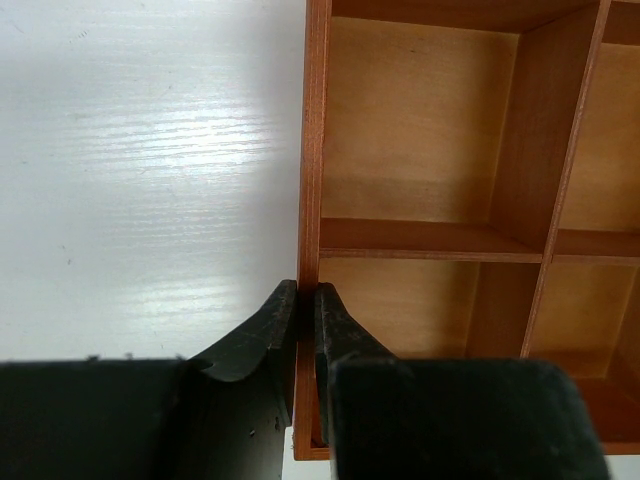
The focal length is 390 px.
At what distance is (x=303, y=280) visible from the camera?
131mm

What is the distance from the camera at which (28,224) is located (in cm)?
16.8

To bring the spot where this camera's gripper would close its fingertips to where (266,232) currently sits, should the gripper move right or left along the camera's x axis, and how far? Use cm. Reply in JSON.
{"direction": "left", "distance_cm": 2.0}

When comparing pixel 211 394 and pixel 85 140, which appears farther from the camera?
pixel 85 140

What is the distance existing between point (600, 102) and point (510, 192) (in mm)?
59

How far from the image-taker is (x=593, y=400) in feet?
0.641

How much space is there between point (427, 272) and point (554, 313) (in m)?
0.074

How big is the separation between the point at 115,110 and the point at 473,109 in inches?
5.82

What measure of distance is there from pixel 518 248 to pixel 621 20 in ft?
0.291

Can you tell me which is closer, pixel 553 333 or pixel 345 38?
pixel 345 38

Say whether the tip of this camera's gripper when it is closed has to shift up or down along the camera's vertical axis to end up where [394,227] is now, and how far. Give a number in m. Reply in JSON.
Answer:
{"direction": "up", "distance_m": 0.024}

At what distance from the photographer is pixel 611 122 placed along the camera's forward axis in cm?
17.1

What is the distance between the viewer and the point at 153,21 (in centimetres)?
14.8

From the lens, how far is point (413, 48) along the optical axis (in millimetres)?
156

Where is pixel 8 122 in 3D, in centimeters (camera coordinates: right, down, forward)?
(-12.6, -4.9, 15.5)

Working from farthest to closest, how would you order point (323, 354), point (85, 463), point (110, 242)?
point (110, 242) > point (323, 354) > point (85, 463)

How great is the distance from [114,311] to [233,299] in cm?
5.6

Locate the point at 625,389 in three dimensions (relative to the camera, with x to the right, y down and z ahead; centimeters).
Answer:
(15.6, 7.4, 20.0)

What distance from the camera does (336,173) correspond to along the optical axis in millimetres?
169

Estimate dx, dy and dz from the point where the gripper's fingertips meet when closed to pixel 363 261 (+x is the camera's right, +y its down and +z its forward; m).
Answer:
(0.025, -0.009, 0.032)

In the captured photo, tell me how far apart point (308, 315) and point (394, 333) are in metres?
0.076

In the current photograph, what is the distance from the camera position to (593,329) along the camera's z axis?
20.3 centimetres

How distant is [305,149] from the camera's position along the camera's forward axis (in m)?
0.118

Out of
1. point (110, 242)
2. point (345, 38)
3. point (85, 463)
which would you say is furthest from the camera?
point (110, 242)

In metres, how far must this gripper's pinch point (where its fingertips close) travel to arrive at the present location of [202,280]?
0.059

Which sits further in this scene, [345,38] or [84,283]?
[84,283]

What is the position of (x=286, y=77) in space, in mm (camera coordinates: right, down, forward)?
(-15, -68, 157)
